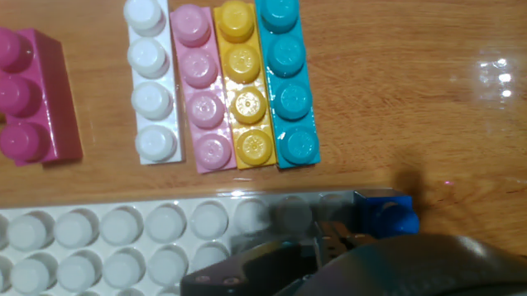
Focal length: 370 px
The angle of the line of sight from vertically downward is 2 degrees.
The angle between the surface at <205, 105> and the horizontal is 5 degrees.
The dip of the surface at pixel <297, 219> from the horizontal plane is 5 degrees.
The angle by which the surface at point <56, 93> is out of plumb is 2 degrees.
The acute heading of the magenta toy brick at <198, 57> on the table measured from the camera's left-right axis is 80 degrees.
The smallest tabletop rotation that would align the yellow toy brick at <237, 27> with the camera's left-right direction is 82 degrees.
